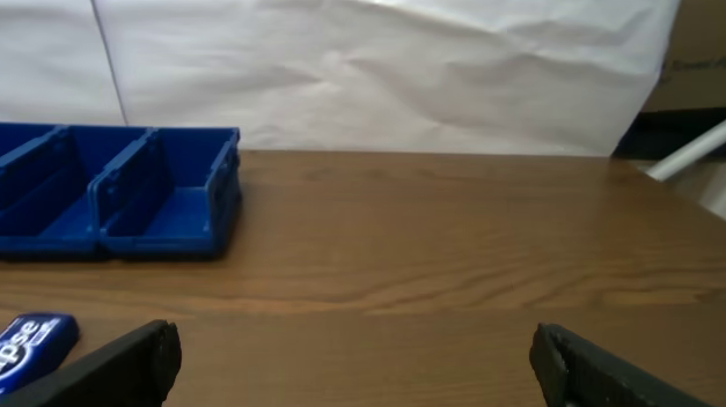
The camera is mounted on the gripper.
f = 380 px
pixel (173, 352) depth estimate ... 9.3 centimetres.
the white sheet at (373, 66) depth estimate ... 54.3 centimetres.
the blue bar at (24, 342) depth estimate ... 23.8 centimetres.
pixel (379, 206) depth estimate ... 47.5 centimetres.
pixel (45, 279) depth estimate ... 32.9 centimetres.
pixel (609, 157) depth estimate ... 66.5 centimetres.
